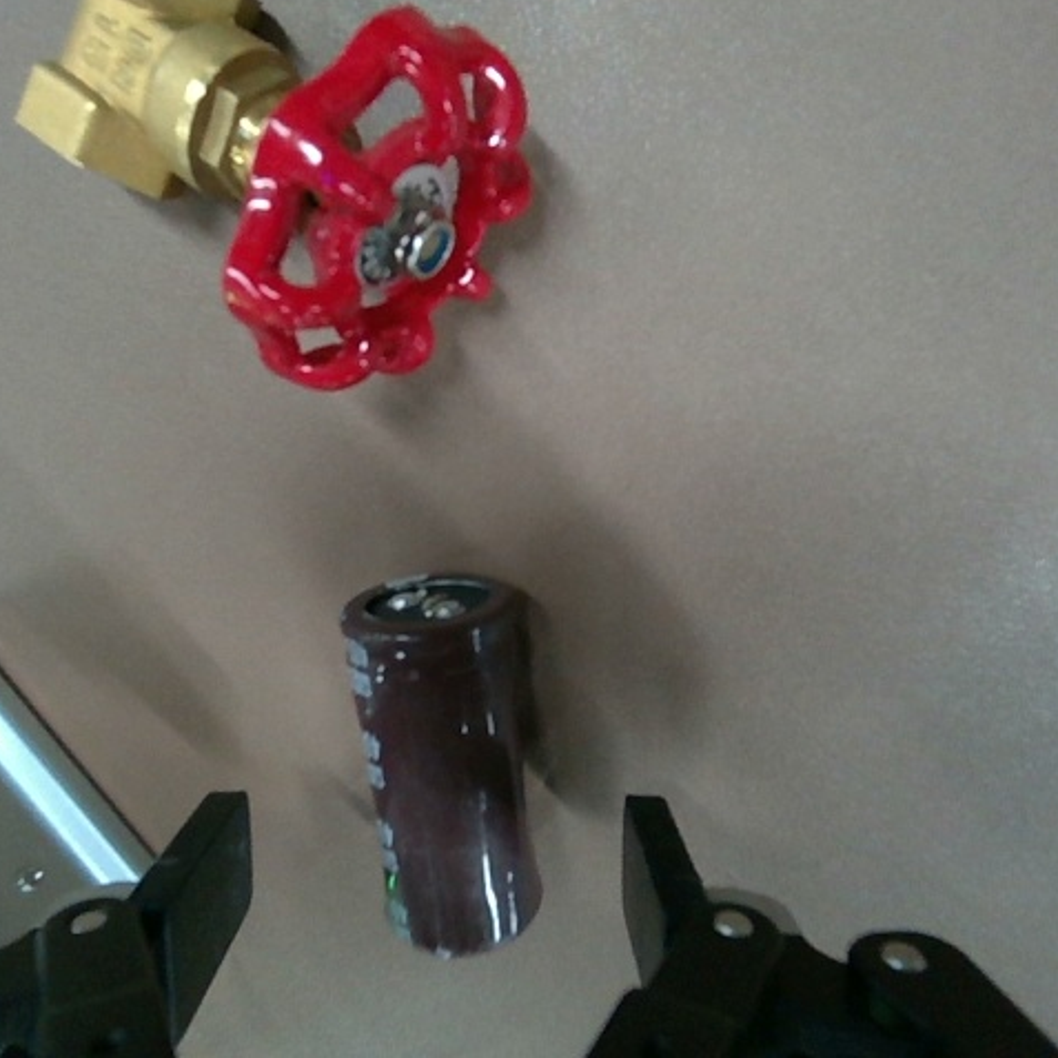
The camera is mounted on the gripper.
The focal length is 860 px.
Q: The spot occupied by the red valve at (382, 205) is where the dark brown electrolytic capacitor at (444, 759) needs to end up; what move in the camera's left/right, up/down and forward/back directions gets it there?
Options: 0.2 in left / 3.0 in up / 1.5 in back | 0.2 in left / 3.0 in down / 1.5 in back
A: 0.2 in left / 3.0 in up / 1.5 in back
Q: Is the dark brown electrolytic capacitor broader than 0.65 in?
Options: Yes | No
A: Yes
